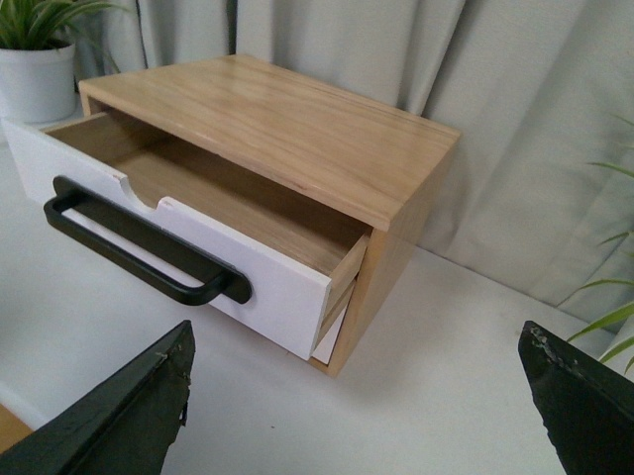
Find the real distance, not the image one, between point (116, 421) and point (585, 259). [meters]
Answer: 0.598 m
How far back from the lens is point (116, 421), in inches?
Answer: 2.6 in
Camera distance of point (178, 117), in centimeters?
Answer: 36.7 cm
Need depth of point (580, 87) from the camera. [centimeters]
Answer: 43.5 cm
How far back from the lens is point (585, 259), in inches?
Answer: 20.4 in
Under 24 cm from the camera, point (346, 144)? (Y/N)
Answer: N
